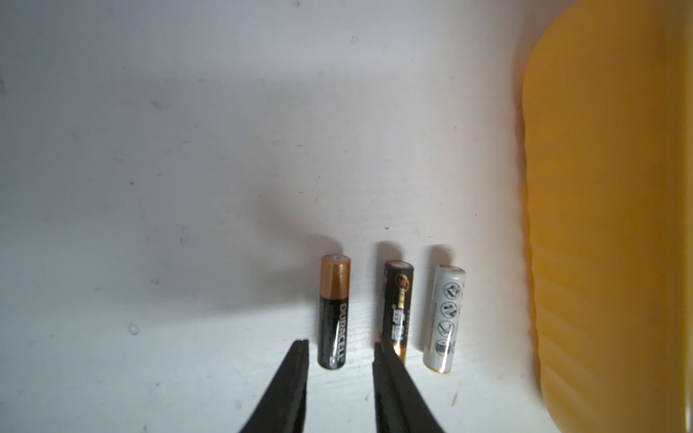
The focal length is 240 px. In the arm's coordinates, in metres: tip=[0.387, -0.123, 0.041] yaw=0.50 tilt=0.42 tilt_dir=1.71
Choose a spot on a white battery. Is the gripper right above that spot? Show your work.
White battery: at (448, 278)
Where the gripper would land: (337, 327)
Error right in the image: about 0.054 m
Error up in the image: about 0.020 m
Image right, in the arm's axes = (cos(yaw), sin(yaw)) = (cos(0.50), sin(0.50)) = (0.878, 0.479)
Image up, in the arm's axes = (-sin(yaw), cos(yaw)) = (-0.479, 0.878)
Move = error right * image right + error up * image up = 0.054 * (0.878, 0.479) + 0.020 * (-0.479, 0.878) = (0.038, 0.043) m
New position = tip + move = (0.387, -0.123) + (0.038, 0.043) = (0.425, -0.080) m
Length of the move = sqrt(0.038^2 + 0.043^2) = 0.057 m
Lined up (within 0.02 m)? 0.057 >= 0.02, so no
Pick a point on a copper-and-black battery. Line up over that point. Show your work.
Copper-and-black battery: at (335, 266)
Where the gripper would land: (337, 327)
Error right in the image: about 0.000 m
Error up in the image: about 0.026 m
Image right, in the arm's axes = (cos(yaw), sin(yaw)) = (cos(0.50), sin(0.50)) = (0.878, 0.479)
Image up, in the arm's axes = (-sin(yaw), cos(yaw)) = (-0.479, 0.878)
Move = error right * image right + error up * image up = 0.000 * (0.878, 0.479) + 0.026 * (-0.479, 0.878) = (-0.012, 0.023) m
New position = tip + move = (0.387, -0.123) + (-0.012, 0.023) = (0.375, -0.100) m
Length of the move = sqrt((-0.012)^2 + 0.023^2) = 0.026 m
Lined up before the move (within 0.02 m)? 0.026 >= 0.02, so no
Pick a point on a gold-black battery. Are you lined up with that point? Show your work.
Gold-black battery: at (398, 277)
Where the gripper would land: (337, 327)
Error right in the image: about 0.029 m
Error up in the image: about 0.021 m
Image right, in the arm's axes = (cos(yaw), sin(yaw)) = (cos(0.50), sin(0.50)) = (0.878, 0.479)
Image up, in the arm's axes = (-sin(yaw), cos(yaw)) = (-0.479, 0.878)
Move = error right * image right + error up * image up = 0.029 * (0.878, 0.479) + 0.021 * (-0.479, 0.878) = (0.015, 0.032) m
New position = tip + move = (0.387, -0.123) + (0.015, 0.032) = (0.402, -0.091) m
Length of the move = sqrt(0.015^2 + 0.032^2) = 0.035 m
Lined up (within 0.02 m)? 0.035 >= 0.02, so no
